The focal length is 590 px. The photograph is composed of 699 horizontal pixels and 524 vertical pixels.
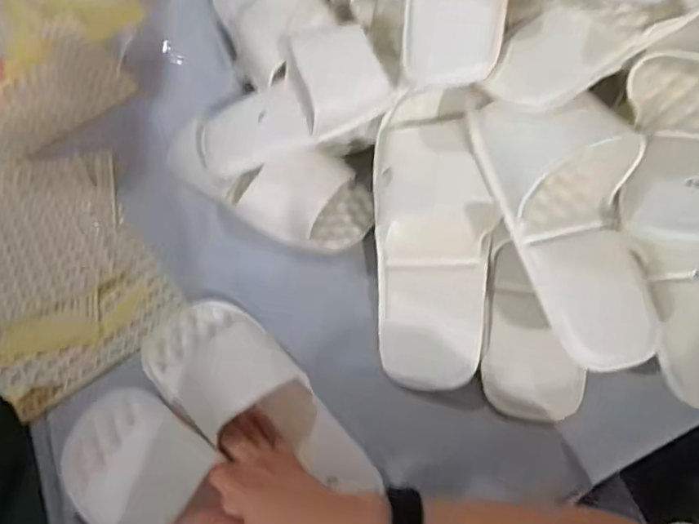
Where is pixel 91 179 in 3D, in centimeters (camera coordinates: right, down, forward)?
(-26.9, -8.6, 61.6)

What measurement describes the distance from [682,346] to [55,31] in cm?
74.3

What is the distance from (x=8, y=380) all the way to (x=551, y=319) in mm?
466

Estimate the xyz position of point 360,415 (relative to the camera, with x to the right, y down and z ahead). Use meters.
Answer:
(0.010, 0.133, 0.512)

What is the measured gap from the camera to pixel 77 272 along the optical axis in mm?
567

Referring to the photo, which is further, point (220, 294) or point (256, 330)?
point (220, 294)

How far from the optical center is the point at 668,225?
44.0cm

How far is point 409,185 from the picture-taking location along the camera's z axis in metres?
0.530

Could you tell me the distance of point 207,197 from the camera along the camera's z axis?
0.595 m

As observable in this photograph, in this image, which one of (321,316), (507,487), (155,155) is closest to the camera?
(507,487)

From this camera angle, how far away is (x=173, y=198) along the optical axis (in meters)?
0.599

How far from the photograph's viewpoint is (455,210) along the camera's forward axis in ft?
1.711

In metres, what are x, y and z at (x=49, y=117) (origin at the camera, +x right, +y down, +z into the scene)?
(-0.335, -0.162, 0.660)

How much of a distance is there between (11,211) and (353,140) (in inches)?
13.86

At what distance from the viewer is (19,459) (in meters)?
0.500

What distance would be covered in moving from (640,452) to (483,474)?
138 mm

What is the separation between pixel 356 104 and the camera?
54.8 centimetres

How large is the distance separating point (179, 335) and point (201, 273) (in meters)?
0.082

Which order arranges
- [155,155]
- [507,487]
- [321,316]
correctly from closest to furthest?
[507,487], [321,316], [155,155]

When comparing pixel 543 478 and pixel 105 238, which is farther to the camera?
pixel 105 238

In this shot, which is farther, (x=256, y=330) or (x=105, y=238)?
(x=105, y=238)

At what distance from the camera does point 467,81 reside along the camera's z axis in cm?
48.7

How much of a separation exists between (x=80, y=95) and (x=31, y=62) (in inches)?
2.85
